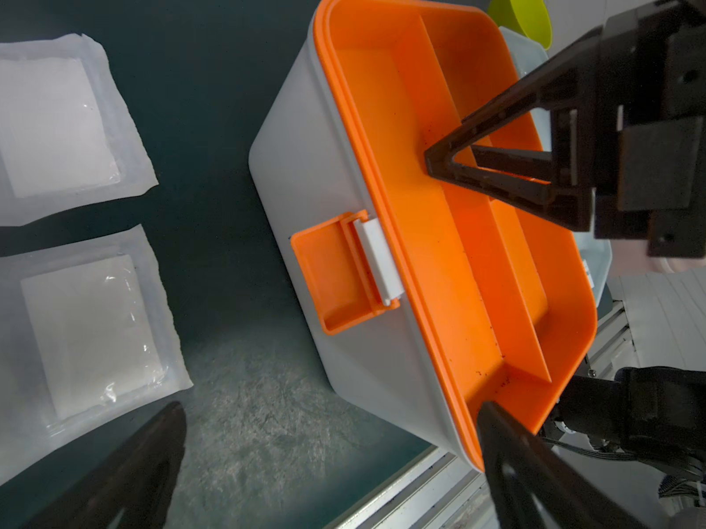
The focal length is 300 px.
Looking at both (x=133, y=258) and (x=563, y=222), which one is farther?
(x=133, y=258)

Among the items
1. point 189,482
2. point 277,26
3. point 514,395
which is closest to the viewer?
point 189,482

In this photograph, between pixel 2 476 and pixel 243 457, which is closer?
pixel 2 476

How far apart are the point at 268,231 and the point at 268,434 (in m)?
0.138

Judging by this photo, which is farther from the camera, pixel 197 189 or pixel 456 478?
pixel 456 478

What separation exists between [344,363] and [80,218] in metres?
0.182

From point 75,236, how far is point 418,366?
20.2cm

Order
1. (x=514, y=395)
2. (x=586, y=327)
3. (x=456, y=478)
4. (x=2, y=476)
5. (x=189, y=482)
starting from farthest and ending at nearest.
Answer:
(x=456, y=478), (x=586, y=327), (x=514, y=395), (x=189, y=482), (x=2, y=476)

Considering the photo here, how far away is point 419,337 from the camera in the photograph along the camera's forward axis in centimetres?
13.8

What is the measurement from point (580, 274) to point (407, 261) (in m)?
0.173

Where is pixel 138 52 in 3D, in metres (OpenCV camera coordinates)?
(-0.148, -0.137, 0.190)

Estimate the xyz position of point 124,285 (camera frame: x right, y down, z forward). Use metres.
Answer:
(-0.137, 0.012, 0.168)

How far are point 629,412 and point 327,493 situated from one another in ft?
1.078

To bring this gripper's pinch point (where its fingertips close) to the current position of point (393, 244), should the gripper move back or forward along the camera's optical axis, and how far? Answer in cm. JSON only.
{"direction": "forward", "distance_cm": 3.2}

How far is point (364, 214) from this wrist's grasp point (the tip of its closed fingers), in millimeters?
77

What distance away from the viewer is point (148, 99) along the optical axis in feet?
0.623

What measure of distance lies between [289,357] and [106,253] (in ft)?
0.441

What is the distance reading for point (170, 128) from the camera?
7.71 inches

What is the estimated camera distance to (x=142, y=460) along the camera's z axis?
0.236 feet

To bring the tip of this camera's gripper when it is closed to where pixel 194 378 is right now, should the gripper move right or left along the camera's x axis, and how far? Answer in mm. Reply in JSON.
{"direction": "left", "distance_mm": 96}

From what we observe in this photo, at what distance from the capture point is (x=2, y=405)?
0.135 meters

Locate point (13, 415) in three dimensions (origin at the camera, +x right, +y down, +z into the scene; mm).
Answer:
(-170, 71, 137)

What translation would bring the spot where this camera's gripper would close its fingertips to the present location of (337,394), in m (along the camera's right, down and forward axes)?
(-0.006, 0.050, 0.146)

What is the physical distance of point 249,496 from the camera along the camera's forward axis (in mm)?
196

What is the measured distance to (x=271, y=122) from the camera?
174 millimetres

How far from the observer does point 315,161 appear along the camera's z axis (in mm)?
151

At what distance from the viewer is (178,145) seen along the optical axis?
0.197m
